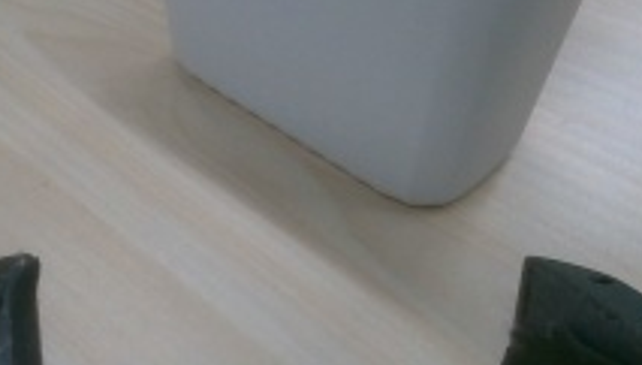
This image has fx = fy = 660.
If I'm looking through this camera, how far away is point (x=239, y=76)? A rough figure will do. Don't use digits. Twenty-six centimetres.
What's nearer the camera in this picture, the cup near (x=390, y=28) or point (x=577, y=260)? The cup near (x=390, y=28).
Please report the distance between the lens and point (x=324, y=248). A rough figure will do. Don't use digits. Twenty-three centimetres.
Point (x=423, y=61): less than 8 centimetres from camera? No.
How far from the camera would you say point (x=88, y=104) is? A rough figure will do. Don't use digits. Twenty-seven centimetres.
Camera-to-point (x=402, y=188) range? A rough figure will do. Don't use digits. Twenty-three centimetres.
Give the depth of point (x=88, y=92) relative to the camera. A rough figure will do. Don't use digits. Twenty-seven centimetres.
